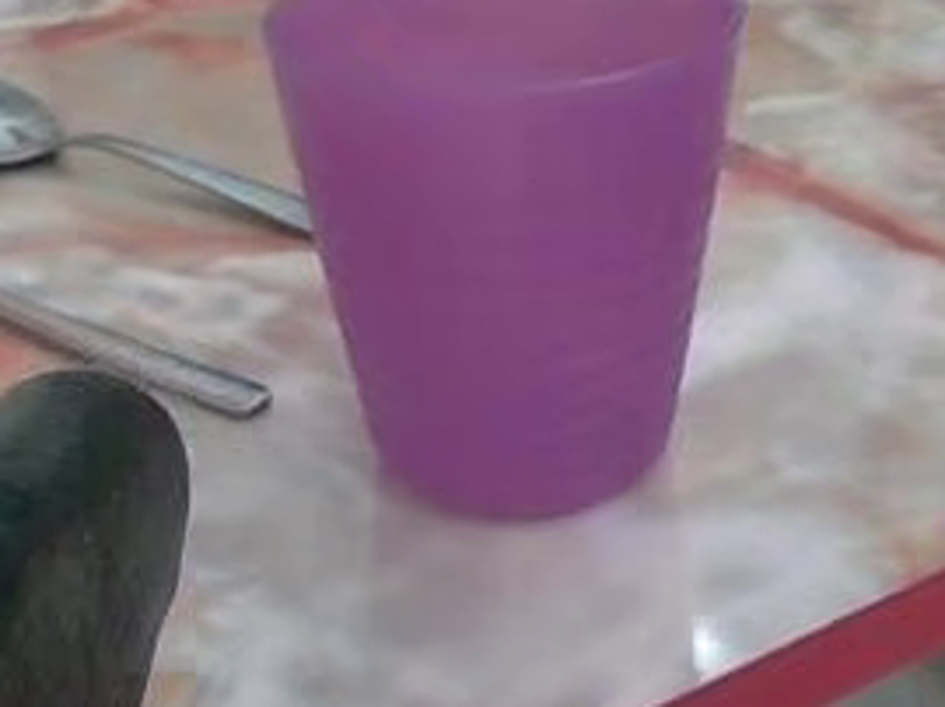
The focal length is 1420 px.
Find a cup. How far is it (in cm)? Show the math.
Location: (505, 218)
Edge pixels: (313, 231), (708, 231)
Size in pixels = 708 - 313 = 395 px
True size ~ 6.1 cm
Distance = focal length * true size / size in pixels = 1420 * 6.1 / 395 = 21.9 cm
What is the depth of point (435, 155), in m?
0.195
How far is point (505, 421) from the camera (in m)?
0.225
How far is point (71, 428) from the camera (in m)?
0.088
